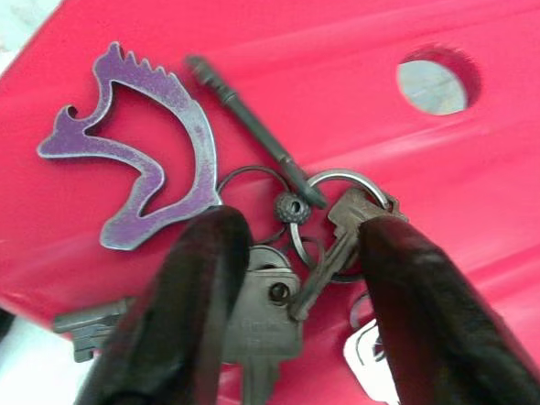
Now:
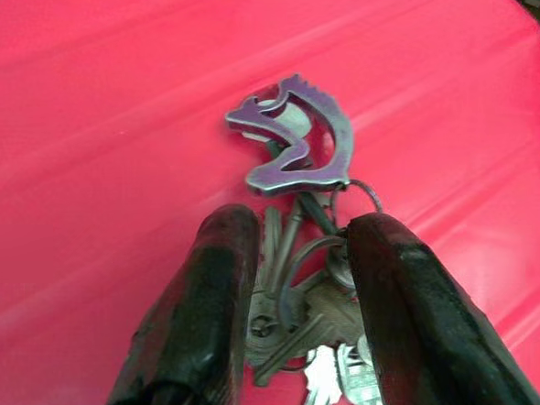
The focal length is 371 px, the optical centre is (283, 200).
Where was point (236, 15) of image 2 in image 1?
out of view
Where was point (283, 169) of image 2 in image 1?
moved
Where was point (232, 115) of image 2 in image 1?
moved
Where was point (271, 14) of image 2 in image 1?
out of view
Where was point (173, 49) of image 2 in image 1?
out of view
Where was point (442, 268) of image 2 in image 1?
on the gripper
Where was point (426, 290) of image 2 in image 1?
on the gripper
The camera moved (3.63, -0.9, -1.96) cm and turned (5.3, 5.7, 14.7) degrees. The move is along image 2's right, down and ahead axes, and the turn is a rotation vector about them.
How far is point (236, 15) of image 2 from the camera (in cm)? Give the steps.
In image 1: out of view, so can't triangulate
Depth by eye ≈ 15.2 cm
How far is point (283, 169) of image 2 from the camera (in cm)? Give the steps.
In image 1: it moved, so can't triangulate
Depth by eye ≈ 12.1 cm
